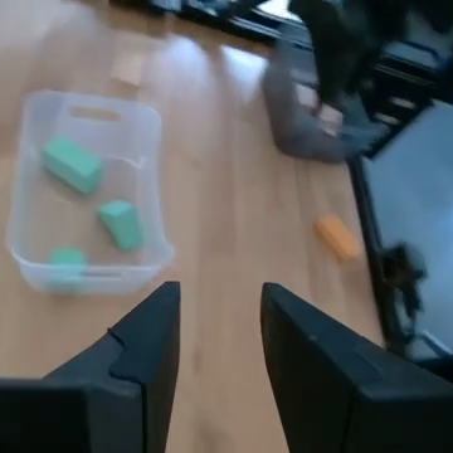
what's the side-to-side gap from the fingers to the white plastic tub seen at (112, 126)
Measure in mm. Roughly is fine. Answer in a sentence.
It's 94mm to the left.
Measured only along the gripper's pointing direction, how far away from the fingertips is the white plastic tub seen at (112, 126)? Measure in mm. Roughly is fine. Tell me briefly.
379mm from the fingertips.
